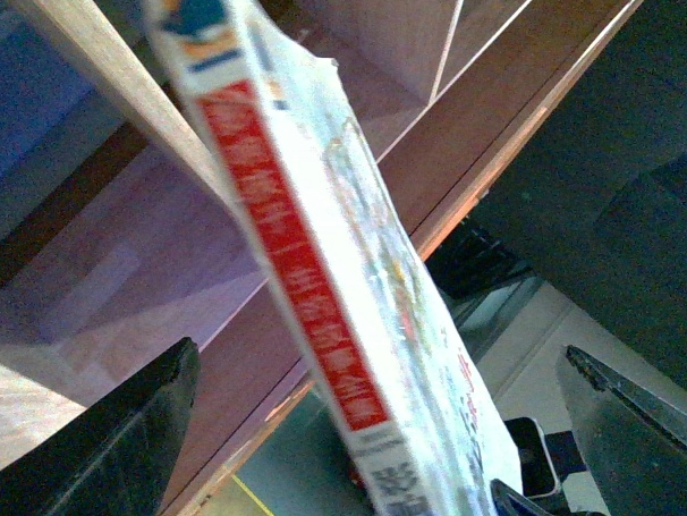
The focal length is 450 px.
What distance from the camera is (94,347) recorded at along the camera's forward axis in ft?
2.14

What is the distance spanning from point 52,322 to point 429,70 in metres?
0.66

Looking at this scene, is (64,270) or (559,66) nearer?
(64,270)

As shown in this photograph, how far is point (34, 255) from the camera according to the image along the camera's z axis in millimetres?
706

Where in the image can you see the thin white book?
(315,270)

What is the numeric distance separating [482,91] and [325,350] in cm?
90.5

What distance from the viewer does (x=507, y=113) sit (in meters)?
0.87

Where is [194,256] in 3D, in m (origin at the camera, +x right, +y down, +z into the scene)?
(-0.223, -0.002, 0.672)

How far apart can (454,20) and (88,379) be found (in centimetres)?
67.8

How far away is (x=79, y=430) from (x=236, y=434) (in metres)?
0.77

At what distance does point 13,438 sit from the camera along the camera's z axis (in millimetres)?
451

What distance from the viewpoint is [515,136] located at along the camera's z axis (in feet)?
2.91

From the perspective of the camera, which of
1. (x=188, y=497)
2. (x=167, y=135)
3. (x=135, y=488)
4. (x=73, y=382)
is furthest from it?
(x=188, y=497)

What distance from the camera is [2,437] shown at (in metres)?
0.44

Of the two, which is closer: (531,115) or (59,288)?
(59,288)

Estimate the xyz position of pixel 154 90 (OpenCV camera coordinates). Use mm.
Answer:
(-98, -87, 232)

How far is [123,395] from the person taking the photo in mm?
77

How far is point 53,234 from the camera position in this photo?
28.26 inches
